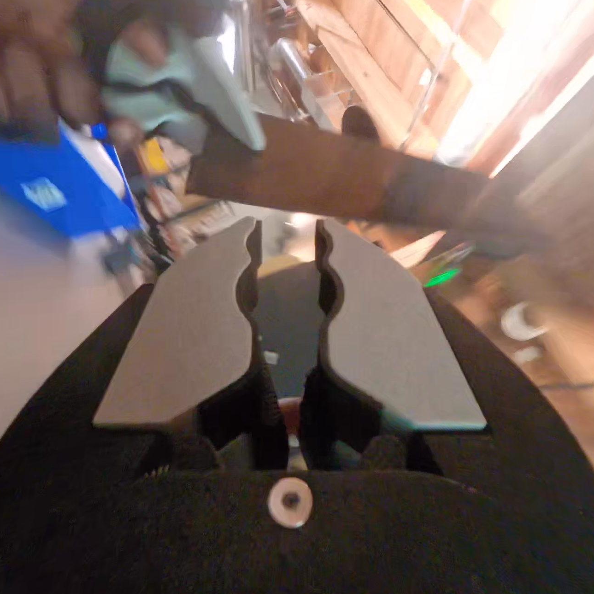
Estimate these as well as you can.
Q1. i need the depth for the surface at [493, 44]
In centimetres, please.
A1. 241.9 centimetres

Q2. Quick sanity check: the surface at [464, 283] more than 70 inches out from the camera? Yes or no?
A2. Yes

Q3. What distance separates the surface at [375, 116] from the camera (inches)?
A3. 150.5 inches

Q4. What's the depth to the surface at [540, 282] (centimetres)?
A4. 327.8 centimetres

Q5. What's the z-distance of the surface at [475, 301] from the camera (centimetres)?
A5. 453.3 centimetres

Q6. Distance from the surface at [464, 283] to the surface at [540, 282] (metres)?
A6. 1.278 metres

